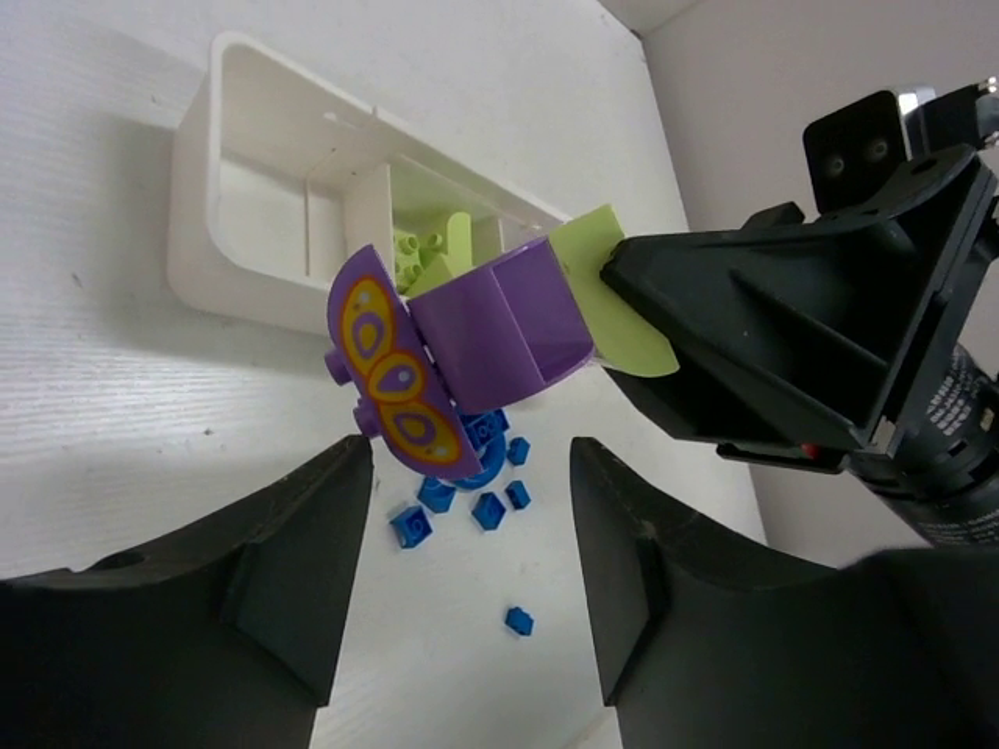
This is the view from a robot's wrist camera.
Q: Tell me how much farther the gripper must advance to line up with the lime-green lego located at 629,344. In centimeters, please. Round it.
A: about 3 centimeters
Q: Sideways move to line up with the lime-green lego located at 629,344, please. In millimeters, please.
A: right 39 millimeters
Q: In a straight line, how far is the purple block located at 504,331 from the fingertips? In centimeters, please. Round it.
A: about 3 centimeters
